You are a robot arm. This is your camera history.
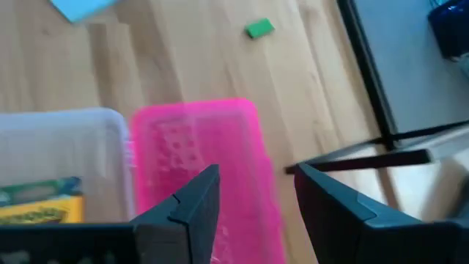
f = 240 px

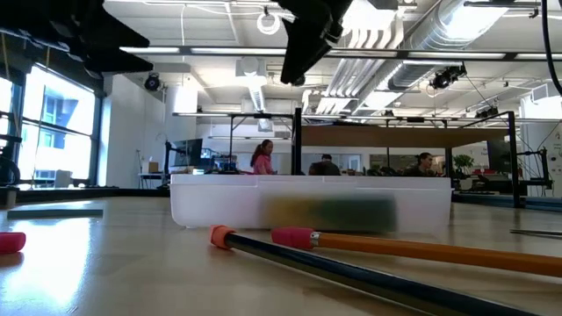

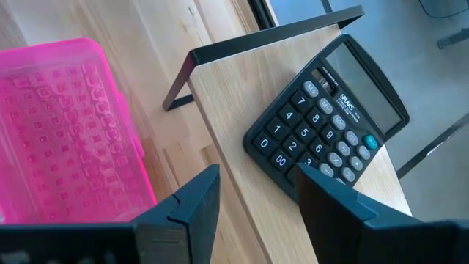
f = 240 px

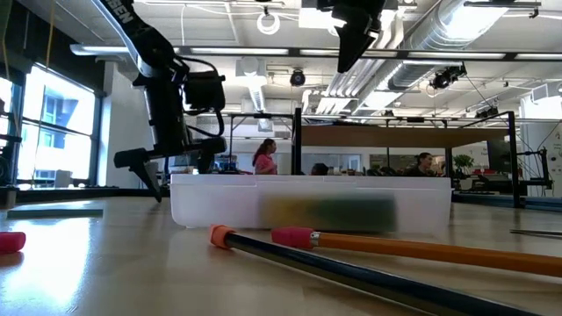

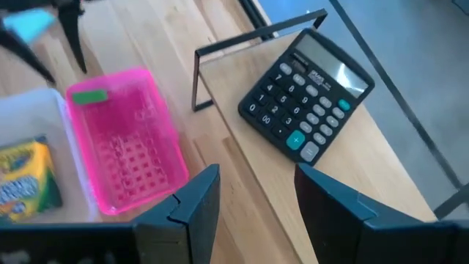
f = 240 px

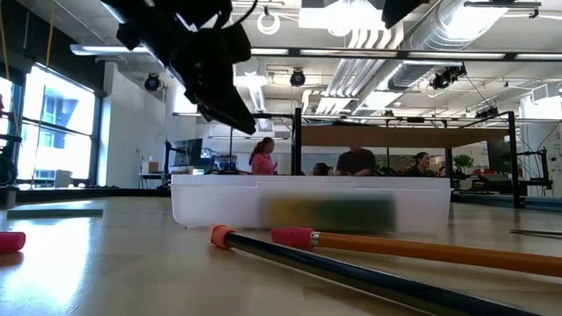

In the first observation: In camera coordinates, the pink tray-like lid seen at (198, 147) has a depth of 279 millimeters.
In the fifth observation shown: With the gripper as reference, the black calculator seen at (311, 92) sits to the right.
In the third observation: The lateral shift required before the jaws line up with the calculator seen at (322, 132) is 66 millimeters to the right.
